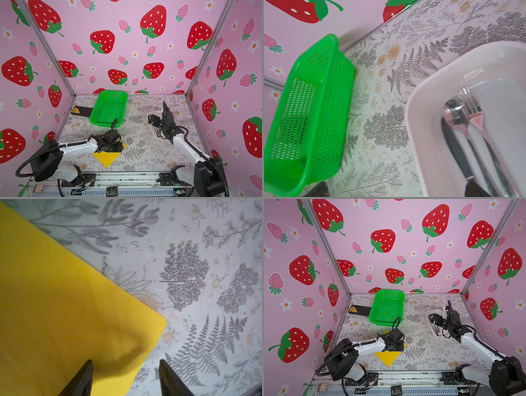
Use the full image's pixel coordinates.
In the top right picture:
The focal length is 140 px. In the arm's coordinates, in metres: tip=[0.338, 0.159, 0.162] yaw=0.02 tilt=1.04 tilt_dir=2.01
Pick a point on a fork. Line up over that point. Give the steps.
Fork: at (472, 112)
Spot straight below the gripper: (454, 184)
Gap right in the image ≈ 0.045 m
Gap up in the image ≈ 0.092 m
Image right, in the arm's axes = (cos(yaw), sin(yaw)) = (cos(0.02), sin(0.02)) = (1.000, 0.020)
Image up, in the arm's axes = (-sin(yaw), cos(yaw)) = (-0.020, 1.000)
Move = gap right × image right + gap up × image up = 0.045 × (1.000, 0.020) + 0.092 × (-0.020, 1.000) = (0.043, 0.093) m
Goal = tip + move = (0.338, 0.159) + (0.043, 0.093) = (0.381, 0.252) m
Length of the move = √(0.043² + 0.093²) = 0.102 m
Lined up already (within 0.02 m)? 0.102 ≥ 0.02, so no
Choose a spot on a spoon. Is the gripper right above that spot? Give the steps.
Spoon: at (453, 112)
Spot straight below the gripper: (454, 184)
Gap right in the image ≈ 0.022 m
Gap up in the image ≈ 0.091 m
Image right, in the arm's axes = (cos(yaw), sin(yaw)) = (cos(0.02), sin(0.02)) = (1.000, 0.020)
Image up, in the arm's axes = (-sin(yaw), cos(yaw)) = (-0.020, 1.000)
Move = gap right × image right + gap up × image up = 0.022 × (1.000, 0.020) + 0.091 × (-0.020, 1.000) = (0.020, 0.091) m
Goal = tip + move = (0.338, 0.159) + (0.020, 0.091) = (0.358, 0.250) m
Length of the move = √(0.020² + 0.091²) = 0.093 m
Lined up (within 0.02 m)? 0.093 ≥ 0.02, so no
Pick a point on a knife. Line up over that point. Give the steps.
Knife: at (453, 145)
Spot straight below the gripper: (454, 184)
Gap right in the image ≈ 0.008 m
Gap up in the image ≈ 0.051 m
Image right, in the arm's axes = (cos(yaw), sin(yaw)) = (cos(0.02), sin(0.02)) = (1.000, 0.020)
Image up, in the arm's axes = (-sin(yaw), cos(yaw)) = (-0.020, 1.000)
Move = gap right × image right + gap up × image up = 0.008 × (1.000, 0.020) + 0.051 × (-0.020, 1.000) = (0.007, 0.051) m
Goal = tip + move = (0.338, 0.159) + (0.007, 0.051) = (0.345, 0.210) m
Length of the move = √(0.007² + 0.051²) = 0.051 m
Lined up already (within 0.02 m)? 0.051 ≥ 0.02, so no
